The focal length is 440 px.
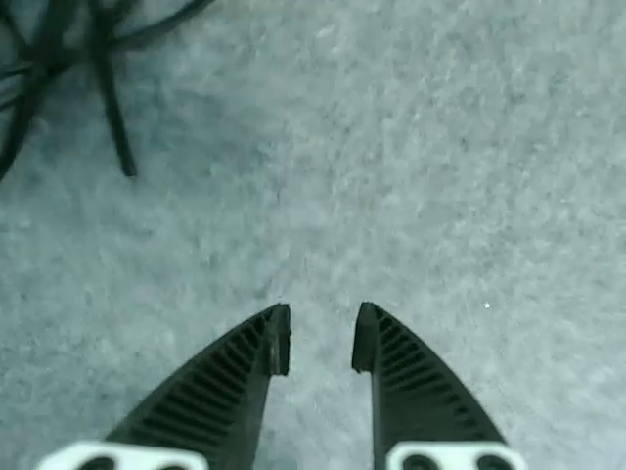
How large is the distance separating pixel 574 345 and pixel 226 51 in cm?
19.2

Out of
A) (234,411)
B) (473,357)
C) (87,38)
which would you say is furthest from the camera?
(473,357)

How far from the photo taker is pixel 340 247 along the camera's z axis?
0.18 metres

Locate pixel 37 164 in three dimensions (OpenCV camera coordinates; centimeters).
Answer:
(-11.3, -2.8, 17.5)

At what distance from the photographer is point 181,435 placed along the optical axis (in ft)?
0.26

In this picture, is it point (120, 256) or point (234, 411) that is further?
point (120, 256)

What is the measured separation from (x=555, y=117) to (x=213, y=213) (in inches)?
5.59

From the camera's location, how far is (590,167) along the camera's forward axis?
18.0 centimetres

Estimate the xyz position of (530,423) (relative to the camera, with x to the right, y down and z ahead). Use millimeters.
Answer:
(95, 87, 205)

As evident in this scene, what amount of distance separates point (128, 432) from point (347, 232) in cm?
11.9

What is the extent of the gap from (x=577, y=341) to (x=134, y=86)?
21.4 cm

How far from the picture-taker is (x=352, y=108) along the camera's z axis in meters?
0.17

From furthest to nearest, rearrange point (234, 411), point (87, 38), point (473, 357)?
point (473, 357) → point (87, 38) → point (234, 411)

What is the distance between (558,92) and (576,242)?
0.06 m

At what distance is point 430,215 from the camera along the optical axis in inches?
7.18

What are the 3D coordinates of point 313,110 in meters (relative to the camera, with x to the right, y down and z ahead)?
(-0.004, -0.049, 0.173)

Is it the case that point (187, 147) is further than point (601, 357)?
No

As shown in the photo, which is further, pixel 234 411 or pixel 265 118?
pixel 265 118

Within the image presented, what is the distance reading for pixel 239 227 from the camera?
0.18 m

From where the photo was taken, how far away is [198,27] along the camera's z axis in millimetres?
166

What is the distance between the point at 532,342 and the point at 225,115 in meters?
0.16

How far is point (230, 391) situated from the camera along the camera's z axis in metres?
0.09

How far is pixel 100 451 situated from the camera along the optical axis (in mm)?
72
